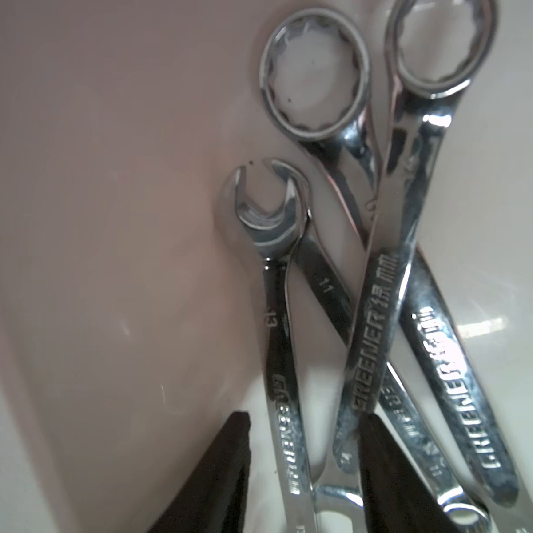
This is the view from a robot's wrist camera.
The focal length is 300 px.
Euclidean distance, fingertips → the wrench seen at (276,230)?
6.1 cm

